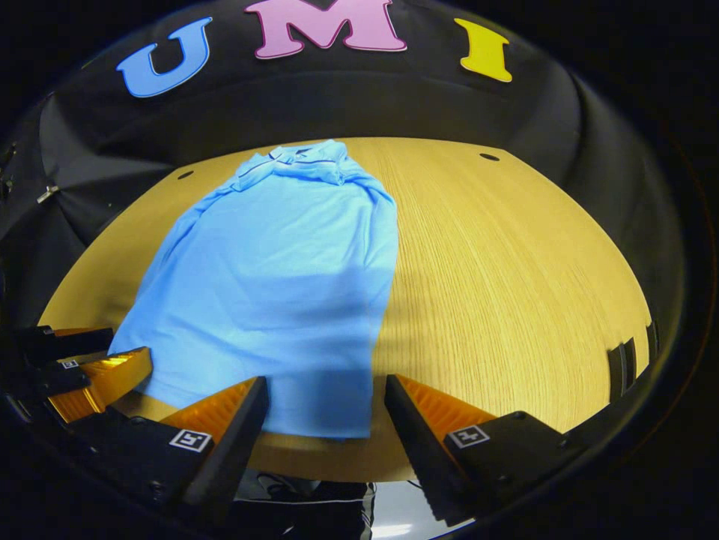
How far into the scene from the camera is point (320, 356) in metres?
0.161

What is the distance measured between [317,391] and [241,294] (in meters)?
0.122

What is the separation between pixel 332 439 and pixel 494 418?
100 millimetres

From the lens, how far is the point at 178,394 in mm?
124

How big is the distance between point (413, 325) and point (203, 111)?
751 millimetres

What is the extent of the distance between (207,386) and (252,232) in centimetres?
20.6

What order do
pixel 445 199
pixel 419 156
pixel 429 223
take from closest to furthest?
pixel 429 223 < pixel 445 199 < pixel 419 156

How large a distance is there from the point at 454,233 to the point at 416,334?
14.9 centimetres

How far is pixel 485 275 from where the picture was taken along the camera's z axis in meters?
0.213

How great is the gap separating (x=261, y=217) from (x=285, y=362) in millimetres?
220

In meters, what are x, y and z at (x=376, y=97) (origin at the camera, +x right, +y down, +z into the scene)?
(0.067, -0.496, 0.462)

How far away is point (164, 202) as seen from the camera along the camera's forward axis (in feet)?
1.290

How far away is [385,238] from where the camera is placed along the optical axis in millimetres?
249

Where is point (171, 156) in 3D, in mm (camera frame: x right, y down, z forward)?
(-608, -451, 530)

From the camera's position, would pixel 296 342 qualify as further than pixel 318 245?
No

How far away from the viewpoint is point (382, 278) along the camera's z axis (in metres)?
0.212

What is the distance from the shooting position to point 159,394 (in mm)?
120

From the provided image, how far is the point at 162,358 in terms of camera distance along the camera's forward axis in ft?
0.473

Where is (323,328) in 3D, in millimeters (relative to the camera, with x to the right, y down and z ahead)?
(-27, 51, 176)

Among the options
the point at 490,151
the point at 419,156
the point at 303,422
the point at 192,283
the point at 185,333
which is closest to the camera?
the point at 303,422

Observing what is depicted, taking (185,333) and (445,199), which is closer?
(185,333)

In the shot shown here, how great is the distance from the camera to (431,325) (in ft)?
0.585

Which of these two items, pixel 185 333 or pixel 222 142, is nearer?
pixel 185 333
